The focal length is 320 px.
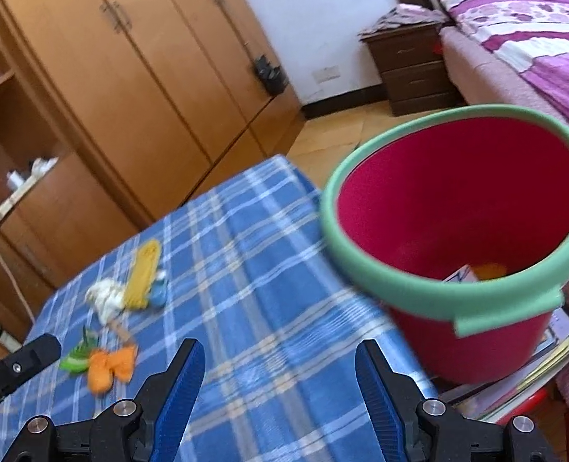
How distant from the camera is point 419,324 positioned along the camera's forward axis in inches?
8.54

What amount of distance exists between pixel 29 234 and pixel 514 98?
4.378 ft

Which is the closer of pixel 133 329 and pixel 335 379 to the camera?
pixel 335 379

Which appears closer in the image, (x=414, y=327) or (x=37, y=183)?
(x=414, y=327)

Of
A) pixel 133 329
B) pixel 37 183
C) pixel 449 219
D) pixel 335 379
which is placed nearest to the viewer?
pixel 335 379

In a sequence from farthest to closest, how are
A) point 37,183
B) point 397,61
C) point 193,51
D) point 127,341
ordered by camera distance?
1. point 397,61
2. point 193,51
3. point 37,183
4. point 127,341

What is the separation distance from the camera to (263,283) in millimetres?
275

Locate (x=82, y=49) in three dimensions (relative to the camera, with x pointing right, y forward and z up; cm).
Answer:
(-65.0, 76.3, 61.7)

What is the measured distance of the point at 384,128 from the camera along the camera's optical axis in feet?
5.491

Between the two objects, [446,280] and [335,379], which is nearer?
[335,379]

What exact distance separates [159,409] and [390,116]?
6.449ft

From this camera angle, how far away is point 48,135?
785 millimetres

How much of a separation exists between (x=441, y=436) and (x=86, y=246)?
1.018 m

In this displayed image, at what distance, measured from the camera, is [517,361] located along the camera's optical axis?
9.78 inches

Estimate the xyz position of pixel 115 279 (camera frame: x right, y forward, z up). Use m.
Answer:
(-0.253, 0.426, -0.068)

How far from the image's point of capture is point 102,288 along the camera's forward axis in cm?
34.3

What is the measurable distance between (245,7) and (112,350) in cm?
211.7

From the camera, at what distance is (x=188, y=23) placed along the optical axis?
48.20 inches

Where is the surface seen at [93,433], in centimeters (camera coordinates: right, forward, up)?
(-4.7, 5.6, -4.8)

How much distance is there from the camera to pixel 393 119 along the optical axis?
171.5cm

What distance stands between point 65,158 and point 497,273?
1.093 meters

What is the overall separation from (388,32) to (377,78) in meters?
0.514

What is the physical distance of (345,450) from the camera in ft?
0.455
